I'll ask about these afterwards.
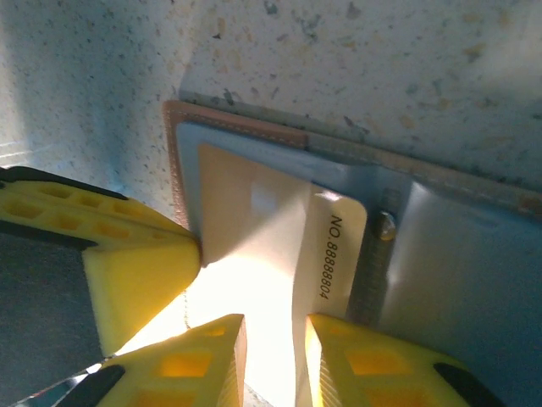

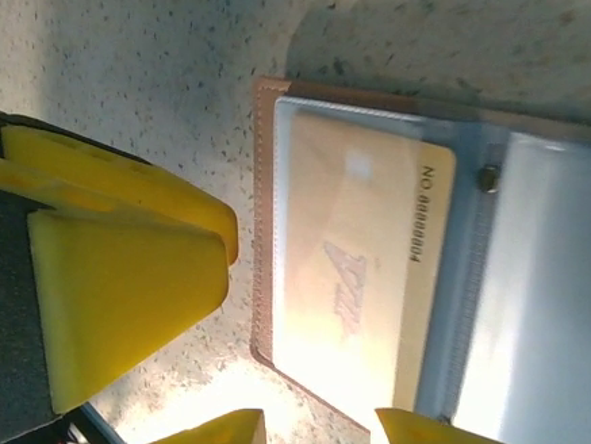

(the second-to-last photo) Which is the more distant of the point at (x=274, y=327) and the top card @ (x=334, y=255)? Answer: point at (x=274, y=327)
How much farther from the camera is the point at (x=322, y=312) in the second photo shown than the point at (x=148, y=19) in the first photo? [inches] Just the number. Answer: 2.2
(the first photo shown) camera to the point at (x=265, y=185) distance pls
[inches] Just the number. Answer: 3.4
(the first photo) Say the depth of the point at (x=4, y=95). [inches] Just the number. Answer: 9.9
